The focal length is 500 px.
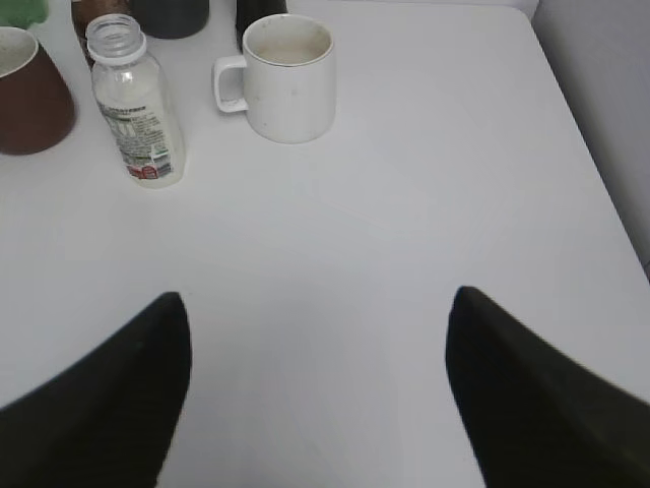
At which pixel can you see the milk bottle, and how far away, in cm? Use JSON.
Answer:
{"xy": [135, 101], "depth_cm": 36.6}

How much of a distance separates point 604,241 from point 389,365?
221mm

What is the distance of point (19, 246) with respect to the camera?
39.5cm

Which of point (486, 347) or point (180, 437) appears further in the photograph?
point (180, 437)

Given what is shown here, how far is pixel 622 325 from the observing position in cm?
37.9

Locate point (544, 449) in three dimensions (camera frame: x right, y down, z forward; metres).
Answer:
(0.033, 0.034, 0.075)

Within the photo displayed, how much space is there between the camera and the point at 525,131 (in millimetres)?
500

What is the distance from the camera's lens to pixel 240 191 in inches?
17.27

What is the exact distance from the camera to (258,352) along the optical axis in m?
0.35

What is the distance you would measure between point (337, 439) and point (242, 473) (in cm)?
6.2

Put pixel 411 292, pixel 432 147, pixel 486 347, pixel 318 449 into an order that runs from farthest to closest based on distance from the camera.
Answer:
pixel 432 147 > pixel 411 292 > pixel 318 449 > pixel 486 347

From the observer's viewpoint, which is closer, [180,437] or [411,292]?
[180,437]

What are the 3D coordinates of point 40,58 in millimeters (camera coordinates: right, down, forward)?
(-241, -140, 423)

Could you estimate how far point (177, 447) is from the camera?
12.33 inches

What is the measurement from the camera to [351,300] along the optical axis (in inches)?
14.95

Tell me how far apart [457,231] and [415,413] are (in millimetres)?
159

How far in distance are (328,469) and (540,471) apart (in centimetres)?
26.1

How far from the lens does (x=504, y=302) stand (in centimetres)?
38.5
